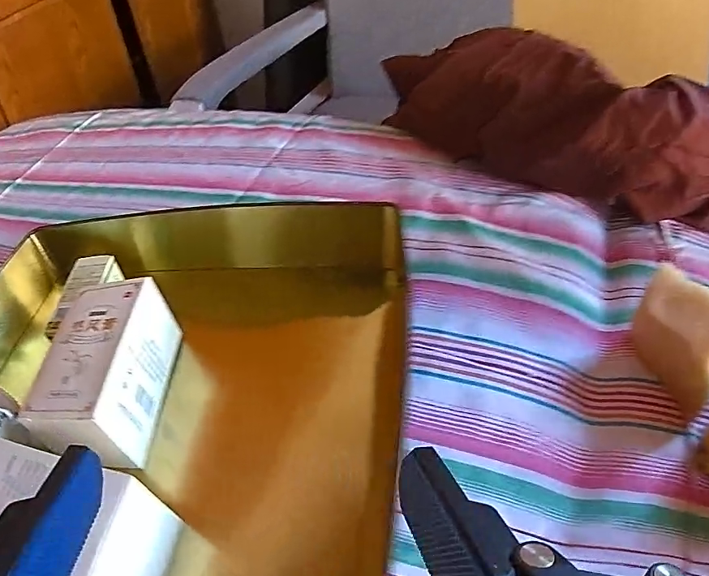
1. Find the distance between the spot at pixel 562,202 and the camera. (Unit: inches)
That's 14.5in.
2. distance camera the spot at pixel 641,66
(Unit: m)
It's 0.712m away.
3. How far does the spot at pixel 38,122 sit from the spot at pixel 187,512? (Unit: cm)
Roughly 67.5cm.
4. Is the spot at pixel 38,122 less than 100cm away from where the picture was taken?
yes
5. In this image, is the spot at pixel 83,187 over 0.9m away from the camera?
no
